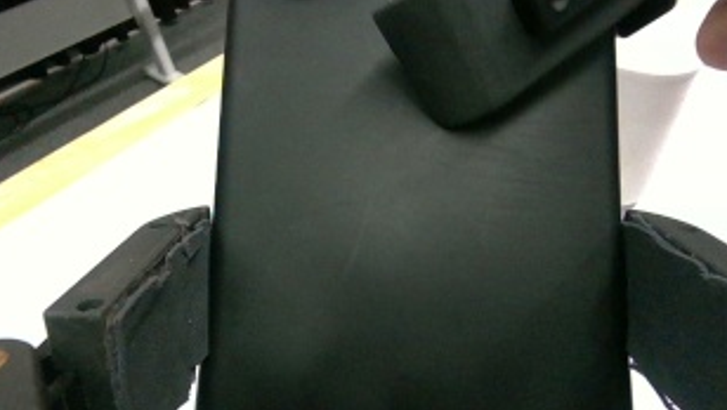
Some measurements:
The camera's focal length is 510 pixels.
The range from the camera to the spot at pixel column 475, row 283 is 0.080 meters.
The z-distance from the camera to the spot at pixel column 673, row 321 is 0.073 meters.
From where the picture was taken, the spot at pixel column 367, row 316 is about 0.080 meters away.
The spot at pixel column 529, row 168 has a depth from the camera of 0.083 meters.
